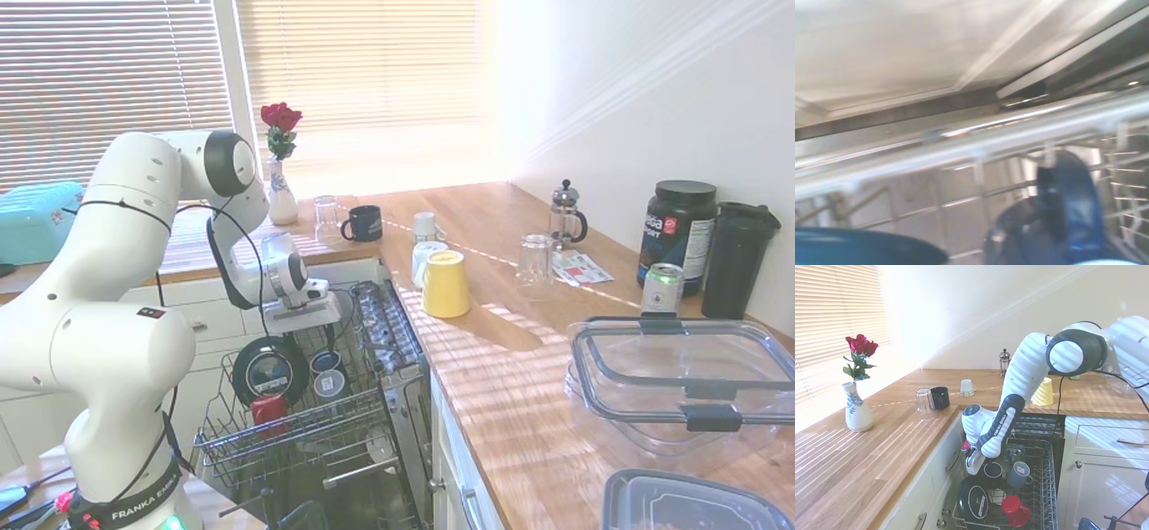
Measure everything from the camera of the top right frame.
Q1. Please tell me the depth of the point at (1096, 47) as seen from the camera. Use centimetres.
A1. about 35.9 cm

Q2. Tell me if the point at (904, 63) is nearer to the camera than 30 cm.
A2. no

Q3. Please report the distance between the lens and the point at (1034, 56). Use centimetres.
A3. about 49.5 cm

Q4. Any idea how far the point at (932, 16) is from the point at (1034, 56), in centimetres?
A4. about 27.5 cm

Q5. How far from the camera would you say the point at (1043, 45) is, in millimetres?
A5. about 429 mm

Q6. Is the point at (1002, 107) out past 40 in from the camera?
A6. no

